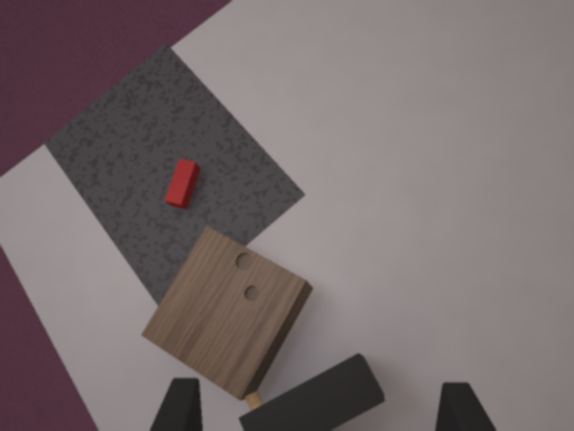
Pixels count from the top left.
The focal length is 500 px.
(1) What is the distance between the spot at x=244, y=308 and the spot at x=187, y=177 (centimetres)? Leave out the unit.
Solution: 20.6
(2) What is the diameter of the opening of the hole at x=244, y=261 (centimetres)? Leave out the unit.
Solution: 2.1
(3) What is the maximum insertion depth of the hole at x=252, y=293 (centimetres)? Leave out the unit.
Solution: 0.8
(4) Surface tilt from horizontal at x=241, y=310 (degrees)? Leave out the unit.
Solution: 0
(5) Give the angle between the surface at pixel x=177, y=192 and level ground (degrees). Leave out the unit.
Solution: 1
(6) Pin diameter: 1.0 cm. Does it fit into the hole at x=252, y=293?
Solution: Yes
